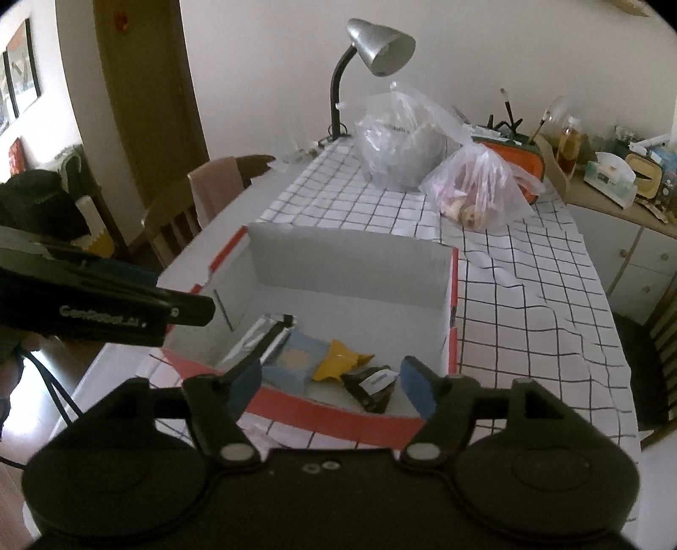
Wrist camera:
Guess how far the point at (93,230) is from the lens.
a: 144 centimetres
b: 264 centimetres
a
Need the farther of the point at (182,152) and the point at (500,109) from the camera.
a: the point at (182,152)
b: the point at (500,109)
a
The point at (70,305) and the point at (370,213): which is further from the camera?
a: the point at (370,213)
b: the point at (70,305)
a
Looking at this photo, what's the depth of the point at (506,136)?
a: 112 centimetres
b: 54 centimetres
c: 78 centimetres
b
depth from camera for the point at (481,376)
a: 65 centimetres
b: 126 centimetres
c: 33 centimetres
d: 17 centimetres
c
